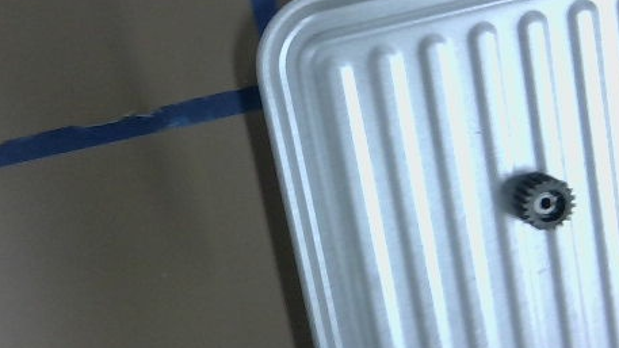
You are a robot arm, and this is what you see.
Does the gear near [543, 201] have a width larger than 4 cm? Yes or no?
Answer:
No.
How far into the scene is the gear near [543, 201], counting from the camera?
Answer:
26 cm.
